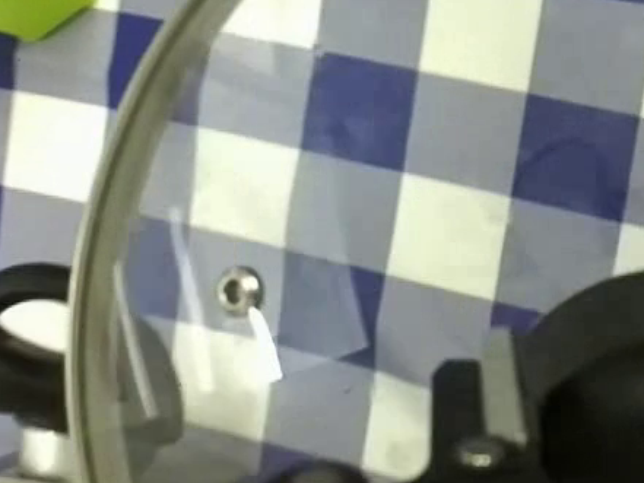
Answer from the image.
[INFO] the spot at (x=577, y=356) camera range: 154 mm
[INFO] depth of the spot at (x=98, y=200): 235 mm
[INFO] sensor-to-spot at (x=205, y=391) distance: 235 mm
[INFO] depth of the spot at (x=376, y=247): 220 mm
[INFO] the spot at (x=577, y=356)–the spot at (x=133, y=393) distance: 117 mm
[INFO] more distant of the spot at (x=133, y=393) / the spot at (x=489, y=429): The spot at (x=133, y=393)
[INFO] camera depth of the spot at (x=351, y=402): 225 mm
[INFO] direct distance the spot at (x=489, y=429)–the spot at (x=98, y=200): 126 mm
